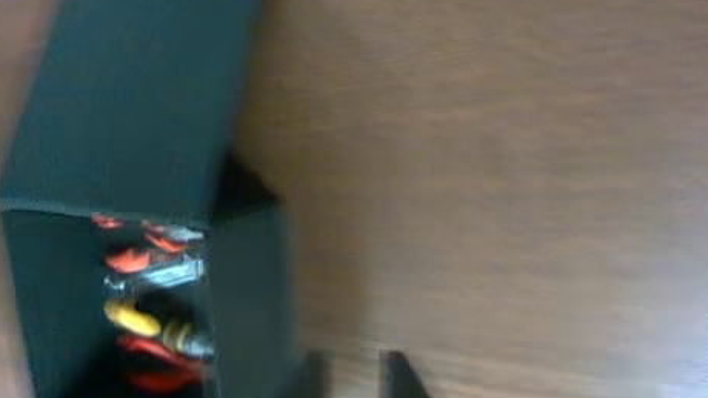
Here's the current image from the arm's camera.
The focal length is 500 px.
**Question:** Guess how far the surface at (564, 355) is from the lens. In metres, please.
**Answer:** ~0.28 m.

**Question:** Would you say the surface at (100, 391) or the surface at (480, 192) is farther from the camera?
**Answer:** The surface at (100, 391).

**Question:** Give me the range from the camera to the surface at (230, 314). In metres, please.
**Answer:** ~0.30 m.

